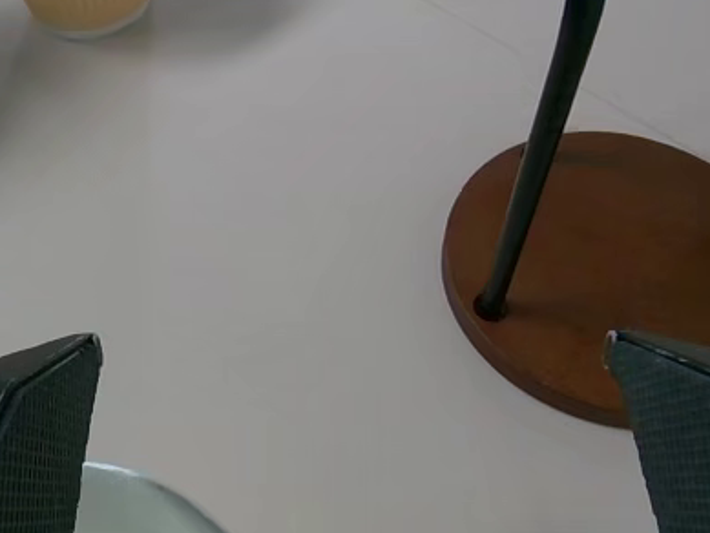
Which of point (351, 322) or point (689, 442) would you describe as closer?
point (689, 442)

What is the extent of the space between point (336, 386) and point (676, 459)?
0.450 ft

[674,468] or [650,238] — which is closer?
[674,468]

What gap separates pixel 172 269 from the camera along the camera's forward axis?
0.239 m

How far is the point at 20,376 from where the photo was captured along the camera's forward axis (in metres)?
0.074

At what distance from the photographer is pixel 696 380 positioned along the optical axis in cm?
8.6

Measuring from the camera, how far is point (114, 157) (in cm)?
26.7

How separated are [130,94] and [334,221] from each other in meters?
0.106

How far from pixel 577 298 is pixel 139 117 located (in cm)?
17.5

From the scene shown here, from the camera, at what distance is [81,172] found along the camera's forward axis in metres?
0.262

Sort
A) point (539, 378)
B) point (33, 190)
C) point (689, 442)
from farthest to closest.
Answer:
1. point (33, 190)
2. point (539, 378)
3. point (689, 442)

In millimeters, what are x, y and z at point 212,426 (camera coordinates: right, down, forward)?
(-42, 47, 209)

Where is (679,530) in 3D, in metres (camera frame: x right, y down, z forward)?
(0.038, 0.031, 0.088)

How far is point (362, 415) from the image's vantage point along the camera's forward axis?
0.702 ft

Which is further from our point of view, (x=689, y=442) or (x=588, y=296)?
(x=588, y=296)

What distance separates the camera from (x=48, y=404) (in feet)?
0.255

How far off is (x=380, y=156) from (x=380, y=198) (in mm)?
20

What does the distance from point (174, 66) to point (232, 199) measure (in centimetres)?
8.0

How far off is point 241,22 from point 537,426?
0.210m

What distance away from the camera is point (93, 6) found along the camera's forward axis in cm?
29.3

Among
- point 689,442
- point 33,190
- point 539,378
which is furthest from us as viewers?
point 33,190

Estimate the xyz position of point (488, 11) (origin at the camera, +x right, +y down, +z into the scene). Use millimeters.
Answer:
(57, -111, 322)

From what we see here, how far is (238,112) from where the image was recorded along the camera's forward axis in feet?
0.928
